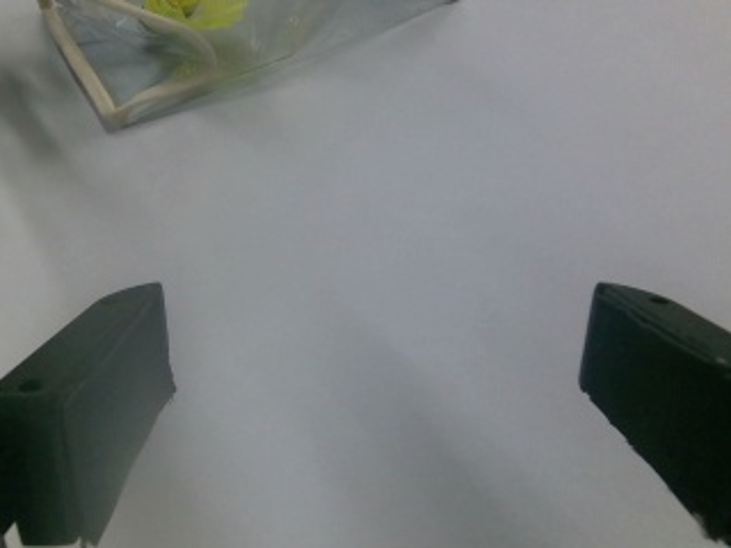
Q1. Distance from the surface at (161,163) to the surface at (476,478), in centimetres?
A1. 21.1

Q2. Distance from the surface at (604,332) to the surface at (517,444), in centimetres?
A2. 7.9

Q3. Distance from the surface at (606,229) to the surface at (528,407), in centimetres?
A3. 8.9

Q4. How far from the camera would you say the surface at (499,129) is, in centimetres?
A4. 25.4

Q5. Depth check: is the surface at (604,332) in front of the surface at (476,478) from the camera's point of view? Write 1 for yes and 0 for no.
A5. 1

